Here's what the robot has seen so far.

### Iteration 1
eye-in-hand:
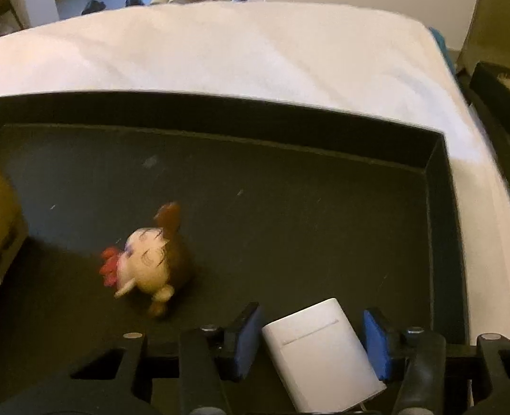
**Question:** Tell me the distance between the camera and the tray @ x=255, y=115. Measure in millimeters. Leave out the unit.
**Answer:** 226

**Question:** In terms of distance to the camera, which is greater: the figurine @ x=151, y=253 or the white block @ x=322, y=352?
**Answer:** figurine

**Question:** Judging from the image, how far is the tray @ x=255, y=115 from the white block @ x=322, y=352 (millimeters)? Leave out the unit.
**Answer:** 156


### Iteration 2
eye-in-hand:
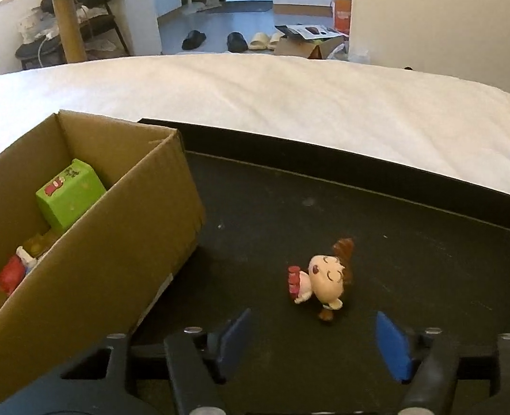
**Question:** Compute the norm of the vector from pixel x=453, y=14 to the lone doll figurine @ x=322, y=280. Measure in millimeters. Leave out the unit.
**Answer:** 1343

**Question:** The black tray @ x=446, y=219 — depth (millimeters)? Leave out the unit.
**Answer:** 257

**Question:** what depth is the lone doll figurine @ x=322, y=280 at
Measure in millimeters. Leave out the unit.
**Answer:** 202

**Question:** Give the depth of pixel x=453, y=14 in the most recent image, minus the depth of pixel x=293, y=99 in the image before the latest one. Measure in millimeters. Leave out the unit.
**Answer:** 787

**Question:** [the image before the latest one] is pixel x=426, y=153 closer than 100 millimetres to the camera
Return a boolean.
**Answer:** False

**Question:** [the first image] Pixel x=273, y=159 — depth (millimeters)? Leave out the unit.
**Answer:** 225

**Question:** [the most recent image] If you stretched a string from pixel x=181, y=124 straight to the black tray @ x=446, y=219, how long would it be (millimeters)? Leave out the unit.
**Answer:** 268

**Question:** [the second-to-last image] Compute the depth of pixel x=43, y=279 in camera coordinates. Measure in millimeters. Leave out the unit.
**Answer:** 178

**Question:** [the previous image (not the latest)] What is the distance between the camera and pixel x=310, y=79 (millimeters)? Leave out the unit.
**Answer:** 281

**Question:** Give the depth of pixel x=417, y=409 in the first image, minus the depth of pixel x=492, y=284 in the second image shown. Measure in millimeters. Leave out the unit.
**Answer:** -155

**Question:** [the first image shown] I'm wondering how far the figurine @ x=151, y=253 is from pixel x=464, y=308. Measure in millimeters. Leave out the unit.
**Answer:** 136

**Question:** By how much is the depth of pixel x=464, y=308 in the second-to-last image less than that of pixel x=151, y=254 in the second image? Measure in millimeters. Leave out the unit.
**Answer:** 75

